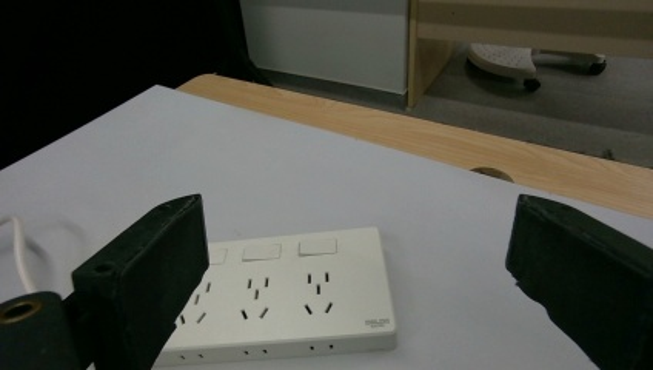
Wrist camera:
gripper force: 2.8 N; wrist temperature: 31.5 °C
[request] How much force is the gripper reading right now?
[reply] The gripper force reads 2.8 N.
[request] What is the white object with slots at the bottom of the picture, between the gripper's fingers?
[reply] A power strip.
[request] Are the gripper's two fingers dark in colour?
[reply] Yes, both of the gripper's fingers are dark.
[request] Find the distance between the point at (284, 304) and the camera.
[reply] Roughly 227mm.
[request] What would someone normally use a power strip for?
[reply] It is used to plug several electrical devices into one power source.
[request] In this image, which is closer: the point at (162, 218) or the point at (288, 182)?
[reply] The closer one is the point at (162, 218).
